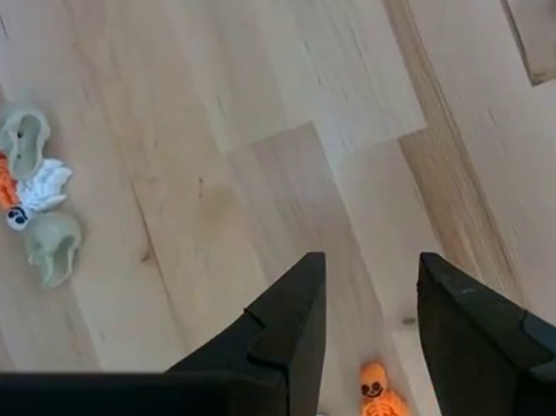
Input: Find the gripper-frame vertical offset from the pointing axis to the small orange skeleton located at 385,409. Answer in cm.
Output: A correction of 8.9 centimetres down.
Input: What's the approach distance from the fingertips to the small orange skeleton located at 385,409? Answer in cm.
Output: Roughly 4.9 centimetres.
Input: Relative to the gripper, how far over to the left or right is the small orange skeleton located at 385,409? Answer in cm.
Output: Roughly 0.9 centimetres right.
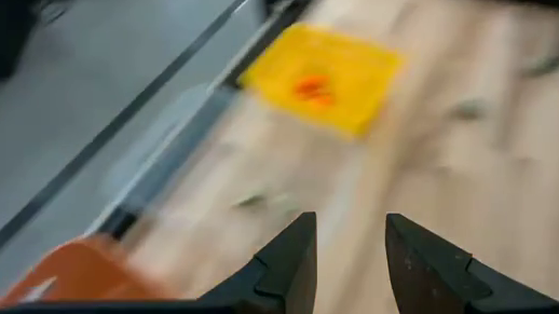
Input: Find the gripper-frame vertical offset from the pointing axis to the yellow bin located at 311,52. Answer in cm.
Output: A correction of 4.1 centimetres up.
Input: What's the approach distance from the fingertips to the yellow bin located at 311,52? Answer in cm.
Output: Roughly 38.8 centimetres.
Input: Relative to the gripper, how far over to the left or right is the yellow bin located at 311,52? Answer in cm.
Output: Roughly 2.4 centimetres left.
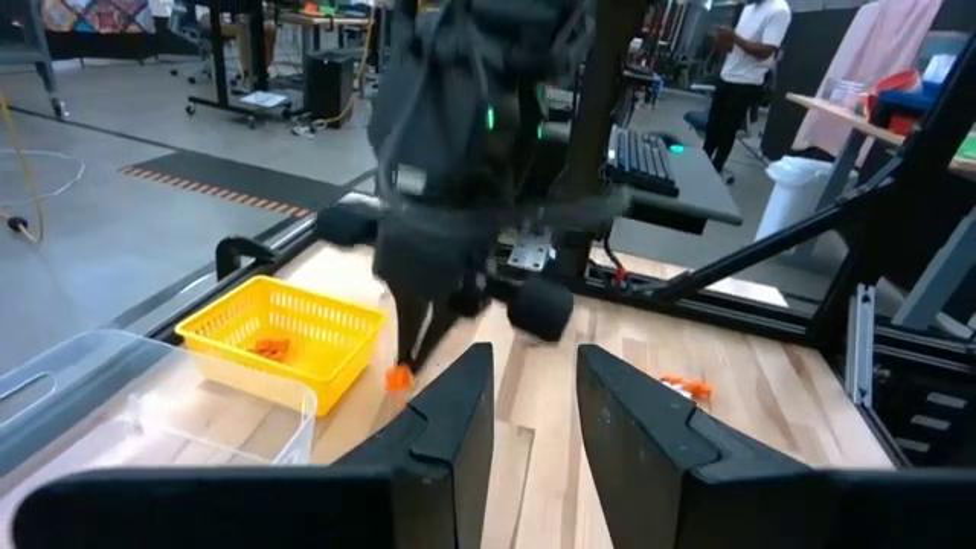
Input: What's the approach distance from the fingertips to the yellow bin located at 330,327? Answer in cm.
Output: Roughly 36.2 centimetres.
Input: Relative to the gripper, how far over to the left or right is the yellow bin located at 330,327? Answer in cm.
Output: Roughly 17.8 centimetres left.
